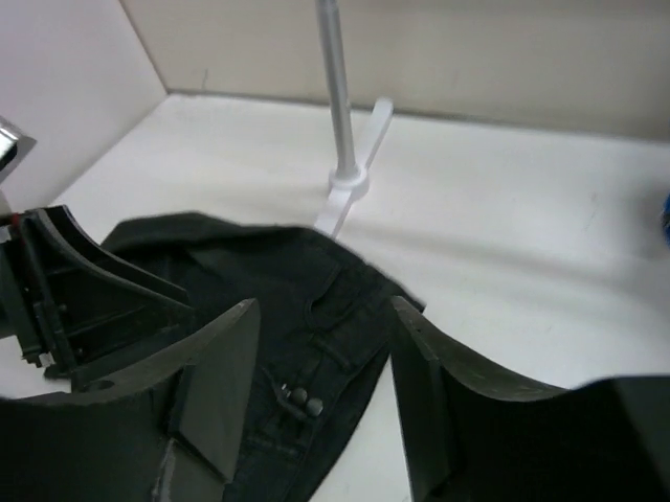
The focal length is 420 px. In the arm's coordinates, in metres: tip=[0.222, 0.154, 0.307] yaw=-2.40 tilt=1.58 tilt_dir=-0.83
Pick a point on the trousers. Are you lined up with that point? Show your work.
Trousers: pixel (314, 303)
Spot straight below the gripper: (392, 483)
Offset right in the image ≈ -0.070 m
Offset up in the image ≈ 0.182 m
Image right, in the arm's axes = (cos(yaw), sin(yaw)) = (cos(-2.40), sin(-2.40)) = (-0.737, -0.675)
Image up, in the arm's axes = (-sin(yaw), cos(yaw)) = (0.675, -0.737)
Move = offset right × image right + offset up × image up = -0.070 × (-0.737, -0.675) + 0.182 × (0.675, -0.737) = (0.174, -0.087) m
Target = tip + move = (0.222, 0.154) + (0.174, -0.087) = (0.396, 0.067) m
Distance to move = √(0.174² + (-0.087)²) = 0.195 m
Lined up (within 0.02 m)? 0.195 ≥ 0.02, so no
